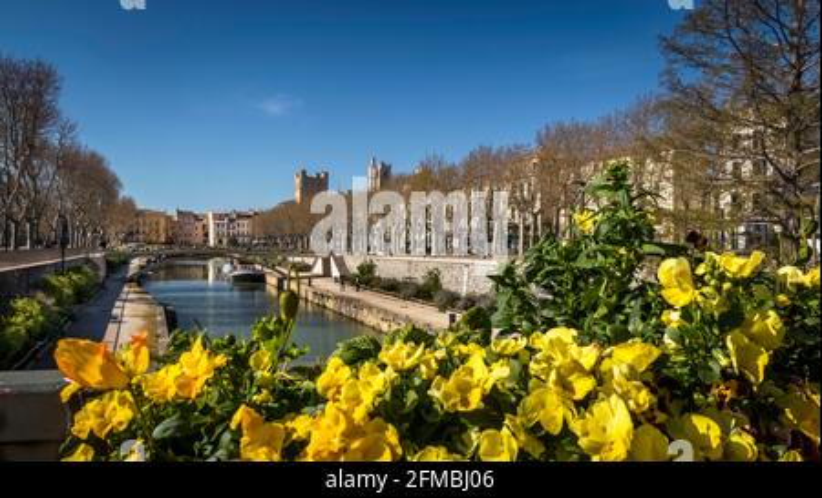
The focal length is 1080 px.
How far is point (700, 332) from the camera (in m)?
0.824
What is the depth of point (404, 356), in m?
0.829
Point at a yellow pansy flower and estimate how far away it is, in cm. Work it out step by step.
Position in the image: (183, 374)
Endpoints: (147, 394), (221, 354)
Size in pixels = √((221 − 147)² + (394 − 354)²) = 84 px
Real size ≈ 6.5 cm
Distance = focal length × real size ÷ size in pixels = 1080 × 6.5 ÷ 84 = 83.6 cm
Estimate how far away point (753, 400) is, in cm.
82.6
